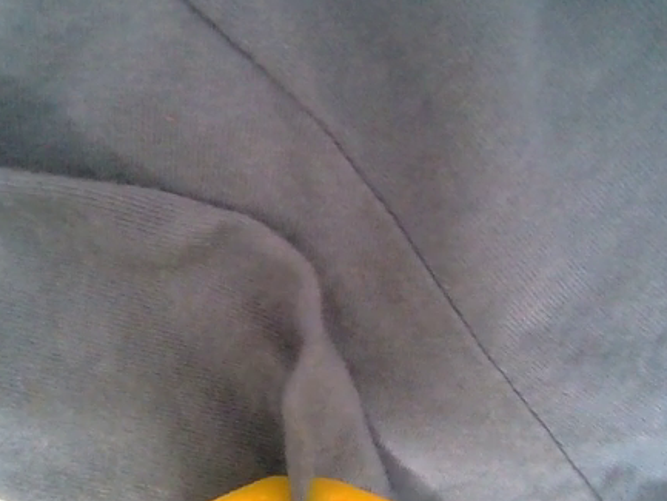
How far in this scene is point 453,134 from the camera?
81 millimetres

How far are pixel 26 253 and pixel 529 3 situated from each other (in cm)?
7.1

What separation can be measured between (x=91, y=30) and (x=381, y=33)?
0.035m

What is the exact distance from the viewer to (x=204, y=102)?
0.076m

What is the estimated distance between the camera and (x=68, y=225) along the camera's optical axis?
3.01 inches

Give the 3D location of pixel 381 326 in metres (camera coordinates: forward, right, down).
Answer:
(0.088, 0.007, 0.011)

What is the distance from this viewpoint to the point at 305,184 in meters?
0.082

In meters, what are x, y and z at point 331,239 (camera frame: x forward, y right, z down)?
(0.084, 0.000, -0.001)

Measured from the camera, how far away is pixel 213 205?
80 millimetres

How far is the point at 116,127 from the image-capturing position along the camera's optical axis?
75mm

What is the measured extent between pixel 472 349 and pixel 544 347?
0.036 feet

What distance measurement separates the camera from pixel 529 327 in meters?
0.090

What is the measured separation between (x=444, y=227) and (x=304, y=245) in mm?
20

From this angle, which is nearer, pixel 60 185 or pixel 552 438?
pixel 60 185

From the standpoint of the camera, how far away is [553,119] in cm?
8.2

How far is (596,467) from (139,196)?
84mm

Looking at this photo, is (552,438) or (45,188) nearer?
(45,188)

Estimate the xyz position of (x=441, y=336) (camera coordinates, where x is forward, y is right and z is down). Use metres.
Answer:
(0.089, 0.016, 0.013)

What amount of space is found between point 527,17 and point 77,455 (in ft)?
0.270

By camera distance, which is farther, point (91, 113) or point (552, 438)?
point (552, 438)

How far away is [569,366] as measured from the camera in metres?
0.092
